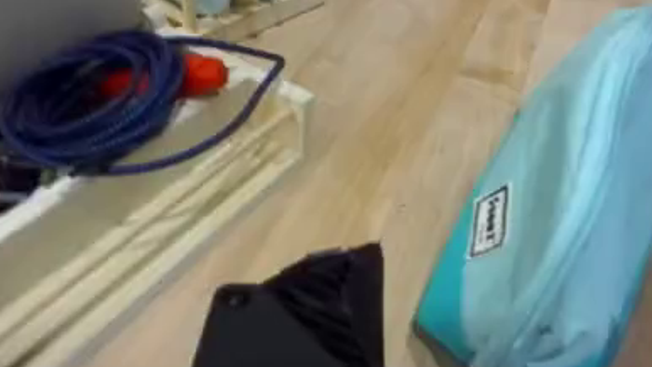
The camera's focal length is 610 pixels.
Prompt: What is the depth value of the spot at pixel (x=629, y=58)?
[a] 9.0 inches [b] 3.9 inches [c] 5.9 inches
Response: a

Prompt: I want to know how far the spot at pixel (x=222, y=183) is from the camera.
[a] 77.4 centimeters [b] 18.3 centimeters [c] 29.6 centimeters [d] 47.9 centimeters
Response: c

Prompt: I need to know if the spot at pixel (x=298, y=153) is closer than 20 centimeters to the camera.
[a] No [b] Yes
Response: a

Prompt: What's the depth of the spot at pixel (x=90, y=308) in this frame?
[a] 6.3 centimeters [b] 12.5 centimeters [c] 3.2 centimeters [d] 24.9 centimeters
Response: d

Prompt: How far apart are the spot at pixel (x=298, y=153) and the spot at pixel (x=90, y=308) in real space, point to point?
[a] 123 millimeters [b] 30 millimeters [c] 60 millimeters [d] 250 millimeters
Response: a

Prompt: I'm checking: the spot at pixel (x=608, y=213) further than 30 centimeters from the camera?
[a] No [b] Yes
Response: a

